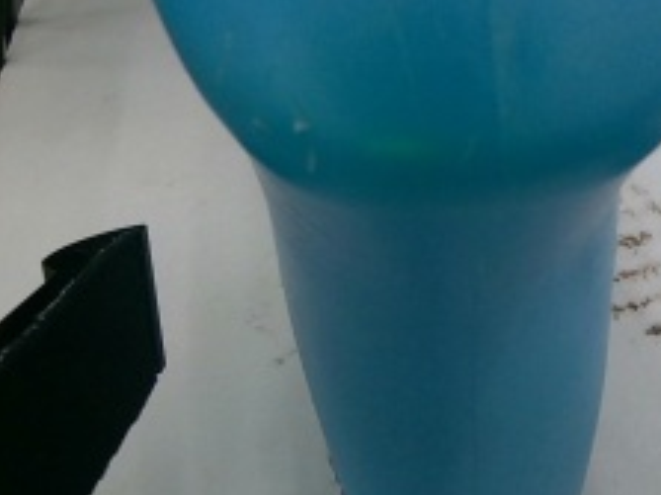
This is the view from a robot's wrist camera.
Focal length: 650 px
> Give a pixel on a bottle, and its distance along the optical axis in meters. Return JSON.
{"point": [440, 152], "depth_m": 0.04}
> distance from camera to the point at 591,197? Measure in meters. Round it. Return JSON.
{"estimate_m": 0.05}
> What depth would a depth sensor at the camera report for the point at 431,48? Measure in meters. Round it. Return JSON.
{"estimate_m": 0.04}
